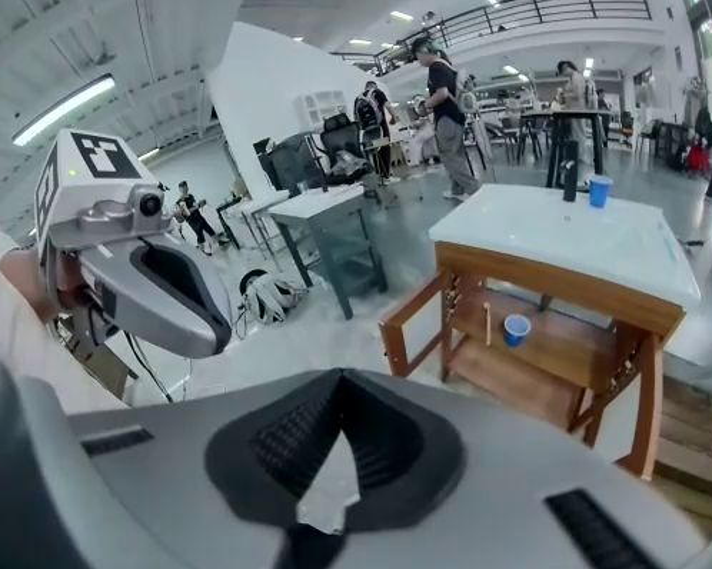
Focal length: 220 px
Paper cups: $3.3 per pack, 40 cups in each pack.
**From where this photo was taken, how far away is the spot at (302,109)?**
9.8 ft

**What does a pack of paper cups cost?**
A pack of paper cups costs $3.3.

**Is the spot at (196,289) more remote from the camera than the spot at (169,103)?**
No

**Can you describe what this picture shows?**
A wide-angle view of a large, bright indoor workspace, with grippers in the foreground, a white-topped wooden table with blue cups, and several people in the background.

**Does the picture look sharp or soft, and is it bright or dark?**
Bright, but a little soft.

**In terms of depth, which comes first from the camera: the spot at (402,230) or the spot at (350,253)?**
The spot at (350,253)

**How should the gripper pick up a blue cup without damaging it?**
Close the jaws gently around its sides so that it isn't crushed.

**Say the depth of the shelf cup at (515,326).**
1.8 ft

